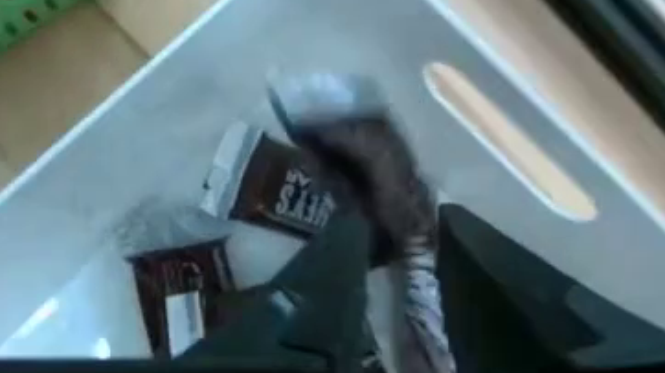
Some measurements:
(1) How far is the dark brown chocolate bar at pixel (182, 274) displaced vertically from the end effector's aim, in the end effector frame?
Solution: Just 4.6 cm down.
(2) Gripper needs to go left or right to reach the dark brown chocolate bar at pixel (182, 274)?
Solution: The answer is left.
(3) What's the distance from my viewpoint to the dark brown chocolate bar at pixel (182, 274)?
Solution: Estimated at 17.9 cm.
